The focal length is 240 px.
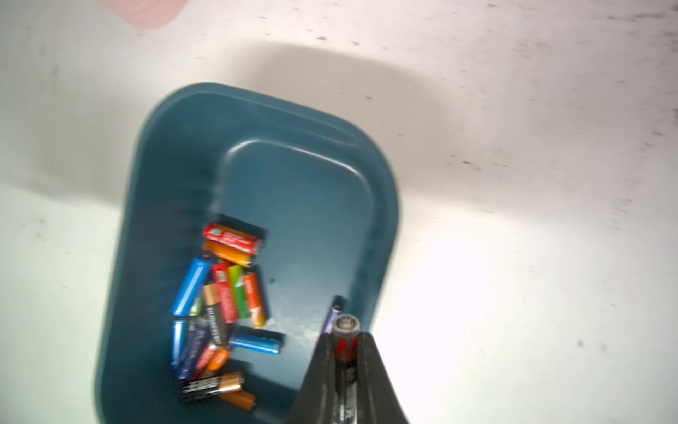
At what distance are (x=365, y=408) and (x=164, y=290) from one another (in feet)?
0.634

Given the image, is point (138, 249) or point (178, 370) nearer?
point (138, 249)

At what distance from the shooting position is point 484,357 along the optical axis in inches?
7.07

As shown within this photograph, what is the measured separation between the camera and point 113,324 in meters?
0.160

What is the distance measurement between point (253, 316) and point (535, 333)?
216 millimetres

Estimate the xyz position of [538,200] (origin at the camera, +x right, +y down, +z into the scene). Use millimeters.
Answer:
(141, -7, 168)

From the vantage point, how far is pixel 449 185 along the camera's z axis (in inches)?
6.97

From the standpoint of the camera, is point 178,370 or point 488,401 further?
point 178,370

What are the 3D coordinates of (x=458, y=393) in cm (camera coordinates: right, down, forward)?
(9.3, 13.2, 18.5)

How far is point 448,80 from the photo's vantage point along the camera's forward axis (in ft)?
0.570

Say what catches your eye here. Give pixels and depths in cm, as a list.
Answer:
- black battery (345,325): 8.9 cm

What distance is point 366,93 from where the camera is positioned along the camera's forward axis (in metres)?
0.184

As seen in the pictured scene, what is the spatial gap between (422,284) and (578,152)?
5.37 inches

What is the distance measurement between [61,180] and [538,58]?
425mm

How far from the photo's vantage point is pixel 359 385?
74mm

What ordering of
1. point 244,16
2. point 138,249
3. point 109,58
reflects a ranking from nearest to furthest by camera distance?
1. point 138,249
2. point 244,16
3. point 109,58

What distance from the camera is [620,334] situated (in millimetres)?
164

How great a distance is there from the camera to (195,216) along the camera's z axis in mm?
195
